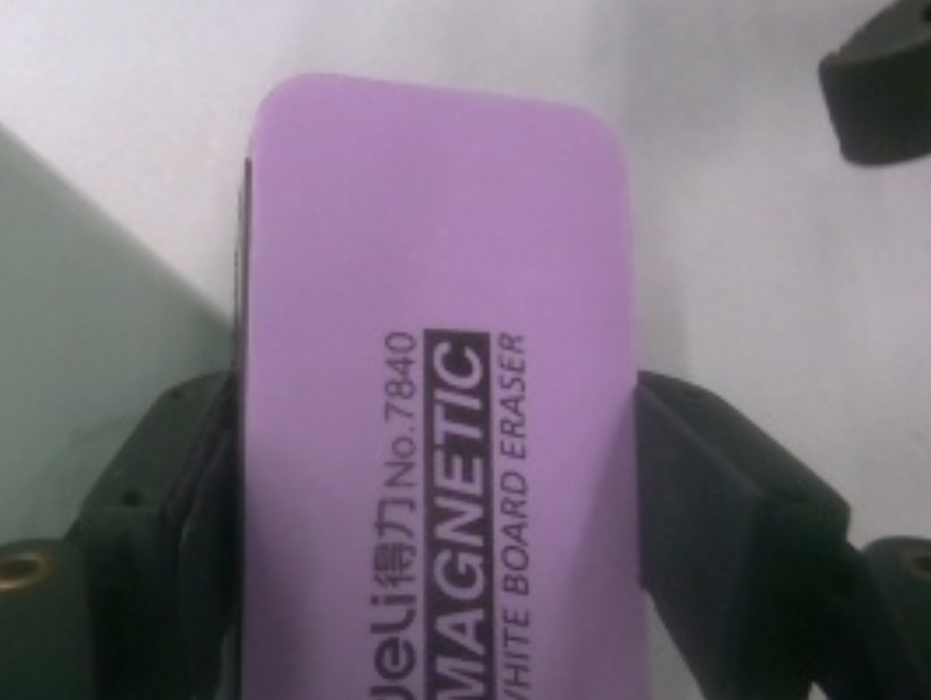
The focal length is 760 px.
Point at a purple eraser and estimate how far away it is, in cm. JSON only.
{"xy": [446, 687], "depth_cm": 7.8}
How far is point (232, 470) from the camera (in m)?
0.08
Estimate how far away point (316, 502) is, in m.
0.08
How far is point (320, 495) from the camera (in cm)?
7.7
